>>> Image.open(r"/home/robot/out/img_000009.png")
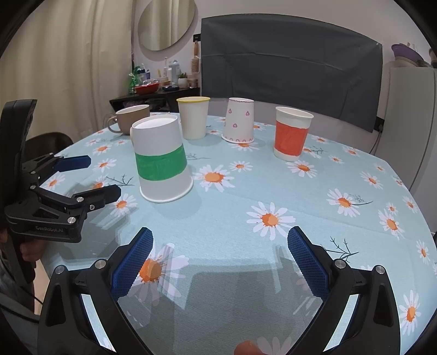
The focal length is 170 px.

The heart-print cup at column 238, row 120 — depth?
Around 325 mm.
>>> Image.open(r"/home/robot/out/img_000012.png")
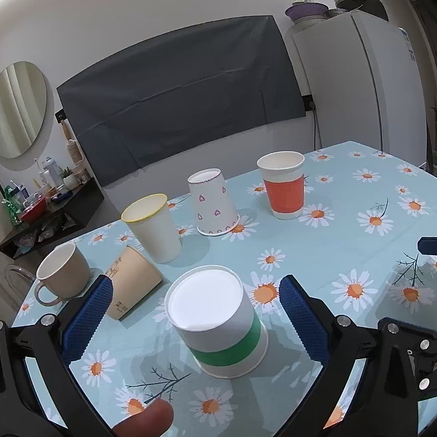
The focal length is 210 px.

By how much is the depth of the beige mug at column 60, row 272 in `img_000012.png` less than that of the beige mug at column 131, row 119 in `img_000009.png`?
98 mm.
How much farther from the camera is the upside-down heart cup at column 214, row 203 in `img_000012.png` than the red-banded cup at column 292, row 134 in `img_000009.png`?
52 mm.
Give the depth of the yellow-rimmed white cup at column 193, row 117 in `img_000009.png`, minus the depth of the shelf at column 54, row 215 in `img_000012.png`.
-406 mm.
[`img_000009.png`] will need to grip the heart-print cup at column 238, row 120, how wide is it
Around 61 mm.
